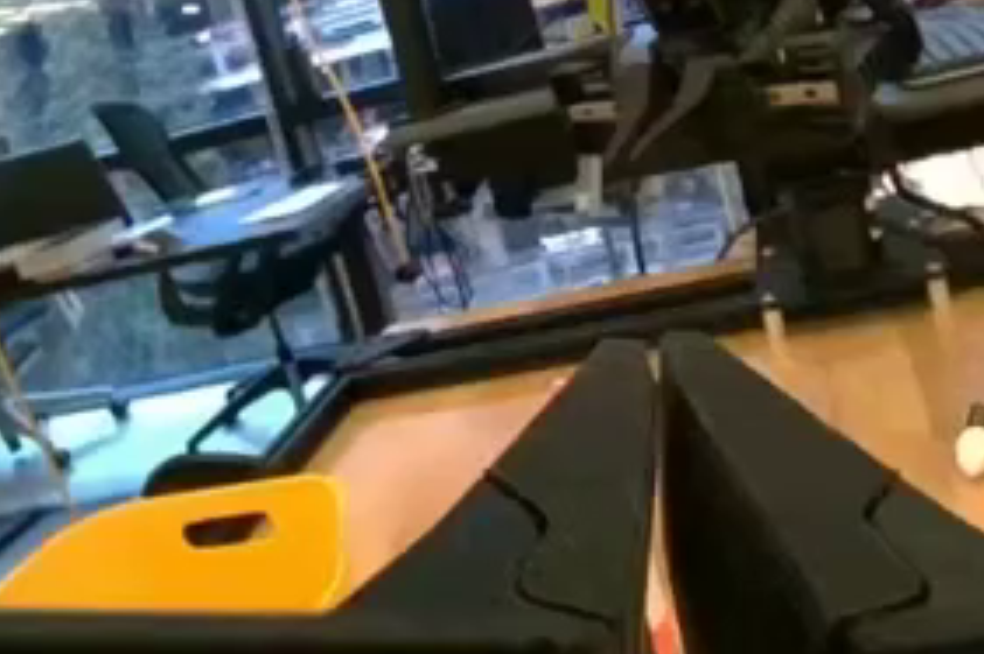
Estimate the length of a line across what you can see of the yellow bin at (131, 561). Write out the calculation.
Actual size: about 12.8 cm
Edges: (47, 543), (341, 543)
Size in the image = 341 - 47 = 294 px
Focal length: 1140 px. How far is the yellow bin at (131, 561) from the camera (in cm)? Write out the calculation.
Depth = focal length * actual size / size in the image = 1140 * 12.8 / 294 = 49.6 cm
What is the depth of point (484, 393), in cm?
77.2
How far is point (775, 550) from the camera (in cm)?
6.8
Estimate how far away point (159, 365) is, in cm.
381.9
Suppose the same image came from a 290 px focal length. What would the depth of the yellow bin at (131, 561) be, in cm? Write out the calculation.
Depth = focal length * actual size / size in the image = 290 * 12.8 / 294 = 12.6 cm
